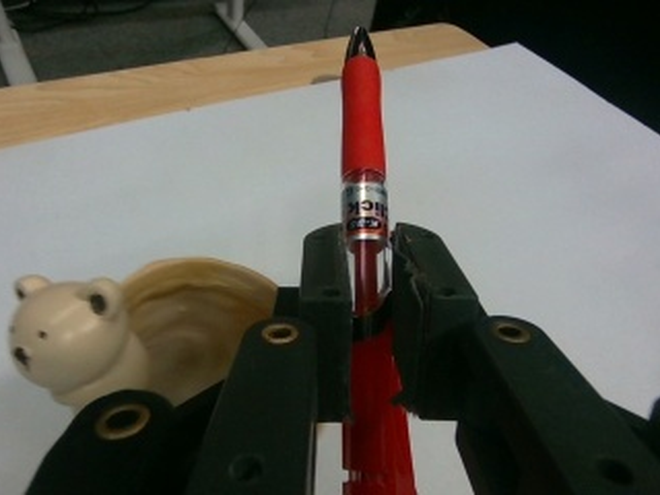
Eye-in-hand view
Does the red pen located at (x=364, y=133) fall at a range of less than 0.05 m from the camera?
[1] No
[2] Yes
1
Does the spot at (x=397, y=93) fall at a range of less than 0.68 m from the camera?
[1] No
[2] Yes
2
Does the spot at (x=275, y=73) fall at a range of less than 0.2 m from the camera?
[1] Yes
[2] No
2
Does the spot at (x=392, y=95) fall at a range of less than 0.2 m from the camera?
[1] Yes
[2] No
2
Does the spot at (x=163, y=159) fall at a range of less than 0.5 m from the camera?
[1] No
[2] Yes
2
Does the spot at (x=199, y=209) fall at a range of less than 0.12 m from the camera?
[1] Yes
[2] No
2
